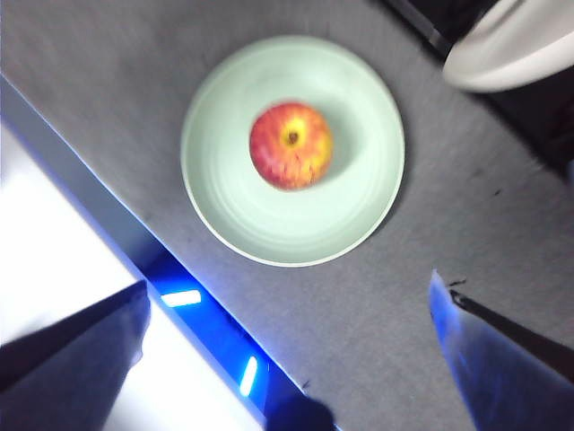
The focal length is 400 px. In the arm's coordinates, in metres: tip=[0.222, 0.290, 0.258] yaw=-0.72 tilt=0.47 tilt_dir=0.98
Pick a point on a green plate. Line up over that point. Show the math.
Green plate: at (308, 226)
Spot straight below the gripper: (308, 267)
Offset right in the picture ~ 0.000 m
Offset up in the picture ~ 0.037 m
Picture right, in the arm's axes = (cos(yaw), sin(yaw)) = (cos(-0.72), sin(-0.72)) = (0.752, -0.659)
Picture up, in the arm's axes = (-sin(yaw), cos(yaw)) = (0.659, 0.752)
Move = offset right * picture right + offset up * picture up = 0.000 * (0.752, -0.659) + 0.037 * (0.659, 0.752) = (0.024, 0.028) m
Goal = tip + move = (0.222, 0.290) + (0.024, 0.028) = (0.246, 0.318) m
Distance to move = sqrt(0.024**2 + 0.028**2) = 0.037 m
Lined up before moving (within 0.02 m)? 0.037 >= 0.02, so no
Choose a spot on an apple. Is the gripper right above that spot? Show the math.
Apple: at (290, 138)
Spot straight below the gripper: (308, 267)
Offset right in the picture ~ -0.015 m
Offset up in the picture ~ 0.103 m
Picture right, in the arm's axes = (cos(yaw), sin(yaw)) = (cos(-0.72), sin(-0.72)) = (0.752, -0.659)
Picture up, in the arm's axes = (-sin(yaw), cos(yaw)) = (0.659, 0.752)
Move = offset right * picture right + offset up * picture up = -0.015 * (0.752, -0.659) + 0.103 * (0.659, 0.752) = (0.057, 0.087) m
Goal = tip + move = (0.222, 0.290) + (0.057, 0.087) = (0.279, 0.377) m
Distance to move = sqrt(0.057**2 + 0.087**2) = 0.104 m
Lined up (within 0.02 m)? 0.104 >= 0.02, so no
